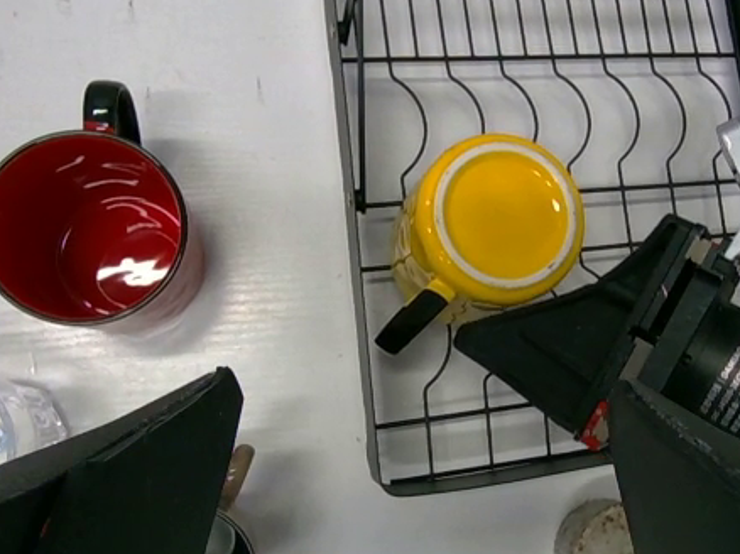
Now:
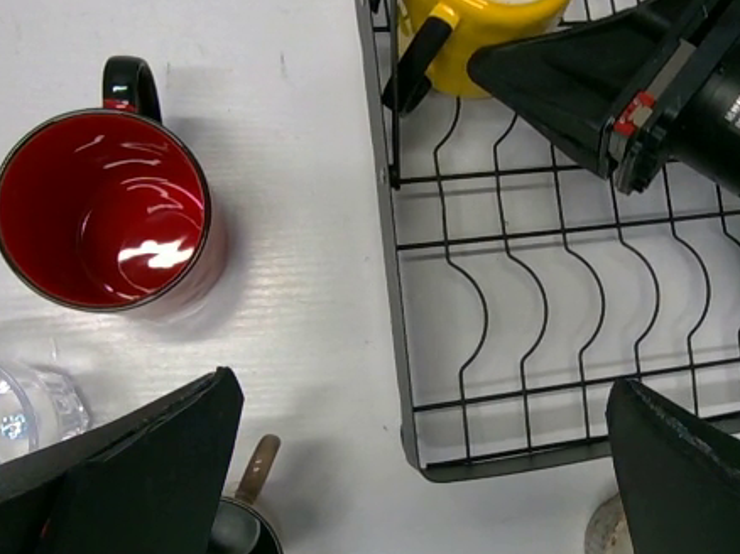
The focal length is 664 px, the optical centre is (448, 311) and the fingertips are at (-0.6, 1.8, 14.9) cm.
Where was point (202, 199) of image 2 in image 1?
[180, 218]
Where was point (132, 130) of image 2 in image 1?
[112, 152]
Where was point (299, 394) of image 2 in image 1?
[273, 407]
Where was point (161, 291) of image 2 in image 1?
[138, 306]
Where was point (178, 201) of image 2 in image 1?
[156, 220]
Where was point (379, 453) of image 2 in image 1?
[352, 464]
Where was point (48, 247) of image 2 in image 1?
[28, 263]
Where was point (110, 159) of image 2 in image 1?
[90, 179]
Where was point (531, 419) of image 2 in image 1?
[493, 437]
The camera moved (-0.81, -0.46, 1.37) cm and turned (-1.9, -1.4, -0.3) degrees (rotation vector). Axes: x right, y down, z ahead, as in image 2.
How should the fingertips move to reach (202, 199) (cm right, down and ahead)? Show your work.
In image 1: (180, 218)
Lens distortion: small
With the camera's turn undone = (180, 218) rotated by (1.9, 1.4, 0.3) degrees = (198, 195)
Shift in x = 198 - 202 = -4 px, too small to triangulate
Depth ≈ 29.1 cm
Right of the camera ≈ -10.9 cm
Down from the camera ≈ -5.0 cm
Offset = (right, down, depth) - fingertips = (-10.9, -5.0, 29.1) - (-0.6, 1.8, 14.9) = (-10.3, -6.8, 14.2) cm
Between the fingers? no
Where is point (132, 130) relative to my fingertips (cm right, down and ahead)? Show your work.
In image 1: (112, 152)
Lens distortion: small
With the camera's turn undone = (112, 152) rotated by (1.9, 1.4, 0.3) degrees = (130, 129)
Shift in x = 130 - 132 = -2 px, too small to triangulate
Depth ≈ 30.1 cm
Right of the camera ≈ -14.5 cm
Down from the camera ≈ -8.3 cm
Offset = (right, down, depth) - fingertips = (-14.5, -8.3, 30.1) - (-0.6, 1.8, 14.9) = (-13.9, -10.1, 15.2) cm
Between the fingers? no
